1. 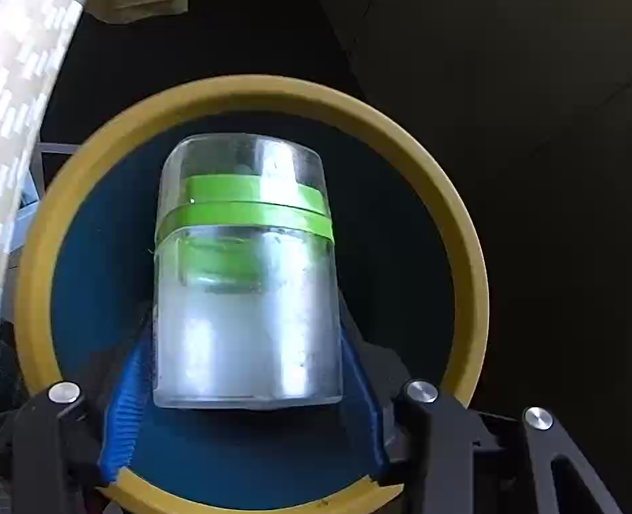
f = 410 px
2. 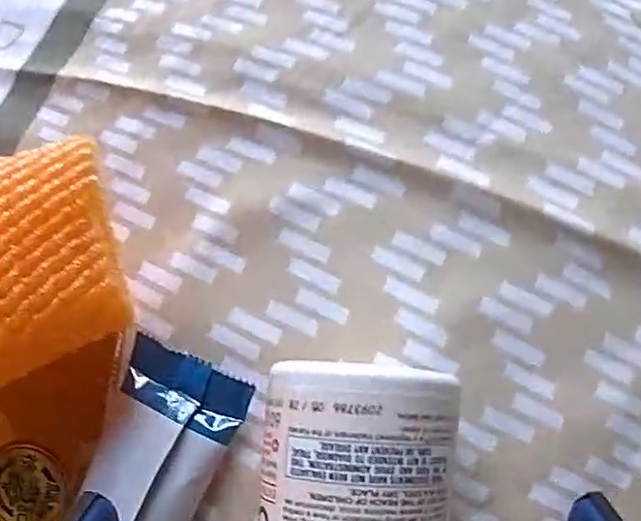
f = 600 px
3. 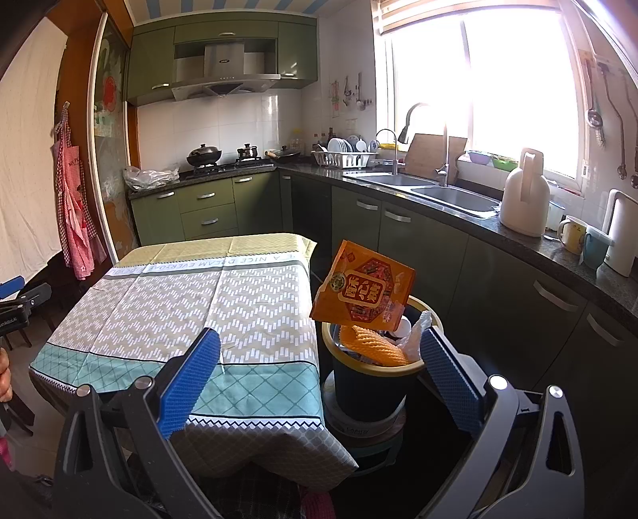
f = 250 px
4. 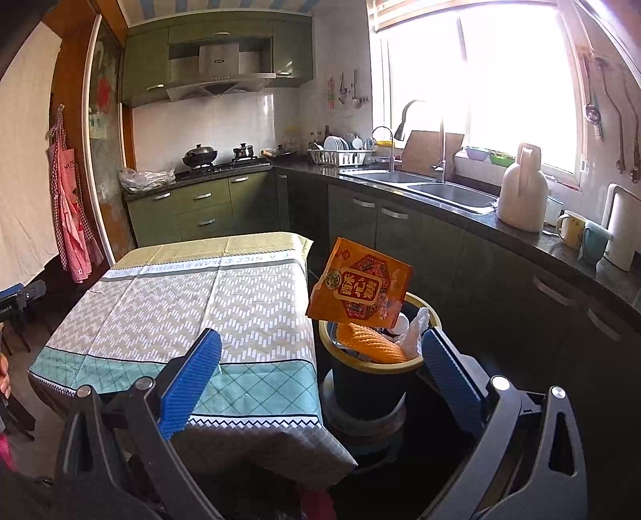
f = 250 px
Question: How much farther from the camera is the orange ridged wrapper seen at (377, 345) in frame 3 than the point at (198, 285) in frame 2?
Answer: 15.5 cm

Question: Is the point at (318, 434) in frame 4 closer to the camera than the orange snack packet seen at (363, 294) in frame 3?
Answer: yes

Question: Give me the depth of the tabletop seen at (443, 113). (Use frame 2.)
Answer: around 20.6 cm

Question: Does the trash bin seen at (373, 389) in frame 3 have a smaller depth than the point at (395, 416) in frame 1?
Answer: no

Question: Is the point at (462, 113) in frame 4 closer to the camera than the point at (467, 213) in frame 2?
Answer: no

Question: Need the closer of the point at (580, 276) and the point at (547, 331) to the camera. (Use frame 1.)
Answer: the point at (580, 276)

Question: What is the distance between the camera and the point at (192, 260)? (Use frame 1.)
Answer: around 9.9 cm

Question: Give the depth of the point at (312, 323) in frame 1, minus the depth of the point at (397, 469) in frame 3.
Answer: -51.0 cm

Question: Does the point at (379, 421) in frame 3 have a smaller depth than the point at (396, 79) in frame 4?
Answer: yes

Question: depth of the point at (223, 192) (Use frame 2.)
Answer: around 20.8 cm

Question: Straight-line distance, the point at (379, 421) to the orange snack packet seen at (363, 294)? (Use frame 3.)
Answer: around 34.8 cm

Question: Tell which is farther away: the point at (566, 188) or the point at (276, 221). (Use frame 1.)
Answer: the point at (566, 188)

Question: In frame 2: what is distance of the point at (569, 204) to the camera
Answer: around 19.2 cm

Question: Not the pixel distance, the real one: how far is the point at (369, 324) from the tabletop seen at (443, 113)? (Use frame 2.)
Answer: around 8.1 cm

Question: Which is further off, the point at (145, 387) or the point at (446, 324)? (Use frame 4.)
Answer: the point at (446, 324)

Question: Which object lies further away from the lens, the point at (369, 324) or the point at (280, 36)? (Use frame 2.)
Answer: the point at (280, 36)

